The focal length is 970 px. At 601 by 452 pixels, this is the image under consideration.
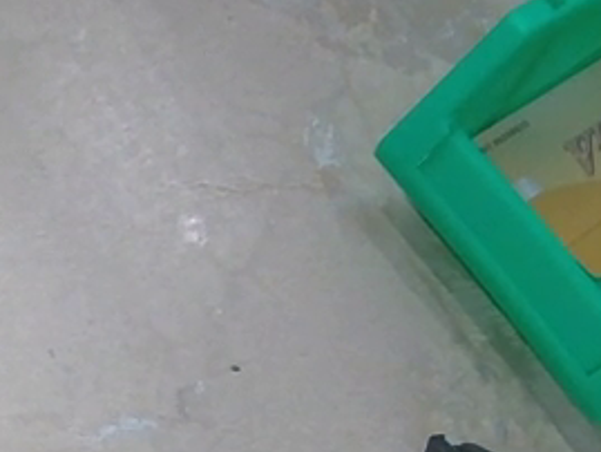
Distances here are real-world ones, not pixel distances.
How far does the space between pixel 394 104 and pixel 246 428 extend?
0.477 ft

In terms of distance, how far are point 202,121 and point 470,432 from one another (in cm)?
15.2

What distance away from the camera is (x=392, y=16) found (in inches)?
16.34

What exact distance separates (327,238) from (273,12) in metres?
0.101

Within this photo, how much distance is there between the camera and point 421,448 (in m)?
0.344

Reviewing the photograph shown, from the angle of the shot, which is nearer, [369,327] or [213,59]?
[369,327]

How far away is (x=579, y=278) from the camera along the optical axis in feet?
1.083

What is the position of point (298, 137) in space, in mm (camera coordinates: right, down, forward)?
(-2, -34, 383)

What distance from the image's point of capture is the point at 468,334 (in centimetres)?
36.5

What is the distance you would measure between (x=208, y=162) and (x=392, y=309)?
0.288ft

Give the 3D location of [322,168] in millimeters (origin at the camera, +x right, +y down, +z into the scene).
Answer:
(7, -22, 380)

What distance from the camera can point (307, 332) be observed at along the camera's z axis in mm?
352

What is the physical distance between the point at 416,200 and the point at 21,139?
148mm

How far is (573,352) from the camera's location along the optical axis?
13.03 inches

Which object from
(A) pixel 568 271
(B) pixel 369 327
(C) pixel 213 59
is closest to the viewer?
(A) pixel 568 271

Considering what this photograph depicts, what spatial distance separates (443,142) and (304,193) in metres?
0.059

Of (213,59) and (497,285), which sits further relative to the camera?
(213,59)

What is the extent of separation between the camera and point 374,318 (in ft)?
1.179

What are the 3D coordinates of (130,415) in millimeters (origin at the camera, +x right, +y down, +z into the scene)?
(-58, 65, 327)

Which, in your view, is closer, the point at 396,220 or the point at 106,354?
the point at 106,354

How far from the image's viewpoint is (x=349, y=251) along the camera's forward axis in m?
0.368

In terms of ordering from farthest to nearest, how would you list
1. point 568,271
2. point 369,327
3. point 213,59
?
point 213,59
point 369,327
point 568,271

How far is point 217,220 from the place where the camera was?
362 mm
